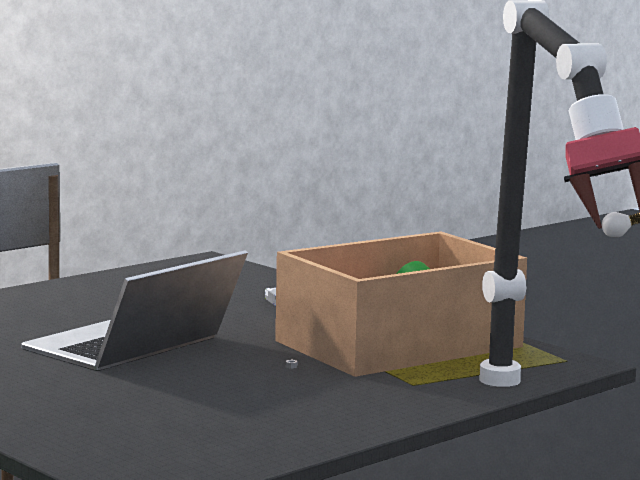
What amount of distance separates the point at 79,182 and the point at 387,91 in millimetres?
1544

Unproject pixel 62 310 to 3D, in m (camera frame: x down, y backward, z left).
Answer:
(0.139, -3.317, 0.508)

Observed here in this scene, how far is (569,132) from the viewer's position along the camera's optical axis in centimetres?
781.0

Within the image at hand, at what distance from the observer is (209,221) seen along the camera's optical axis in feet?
21.146

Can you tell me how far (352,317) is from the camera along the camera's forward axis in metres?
2.905

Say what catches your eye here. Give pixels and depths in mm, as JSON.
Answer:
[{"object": "laptop", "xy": [152, 316], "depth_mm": 2951}]

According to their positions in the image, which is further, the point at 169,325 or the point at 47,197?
the point at 47,197

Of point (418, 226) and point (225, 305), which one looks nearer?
point (225, 305)

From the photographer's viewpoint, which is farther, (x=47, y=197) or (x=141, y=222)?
(x=141, y=222)

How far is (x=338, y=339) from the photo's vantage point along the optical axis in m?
2.949

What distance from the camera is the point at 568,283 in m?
6.700

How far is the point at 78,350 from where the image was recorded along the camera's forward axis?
9.849ft

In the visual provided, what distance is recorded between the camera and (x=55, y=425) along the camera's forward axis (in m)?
2.636

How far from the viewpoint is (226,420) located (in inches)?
105.41

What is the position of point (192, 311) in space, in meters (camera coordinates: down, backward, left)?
(0.129, -3.037, 0.230)

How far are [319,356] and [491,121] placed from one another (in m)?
4.550

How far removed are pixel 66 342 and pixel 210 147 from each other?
11.078ft

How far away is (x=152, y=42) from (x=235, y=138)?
0.554m
